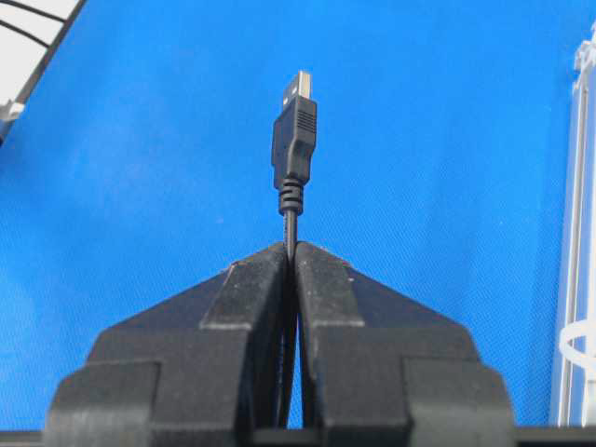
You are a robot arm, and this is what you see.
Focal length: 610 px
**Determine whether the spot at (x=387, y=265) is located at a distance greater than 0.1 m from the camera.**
Yes.

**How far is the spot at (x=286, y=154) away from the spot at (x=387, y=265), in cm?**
~10.1 cm

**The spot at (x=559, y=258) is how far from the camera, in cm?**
Roughly 25.3 cm from the viewpoint.

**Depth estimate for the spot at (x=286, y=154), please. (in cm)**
Roughly 16.6 cm from the viewpoint.

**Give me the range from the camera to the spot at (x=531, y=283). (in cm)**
Around 24.7 cm.

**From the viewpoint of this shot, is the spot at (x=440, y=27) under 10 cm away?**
No.

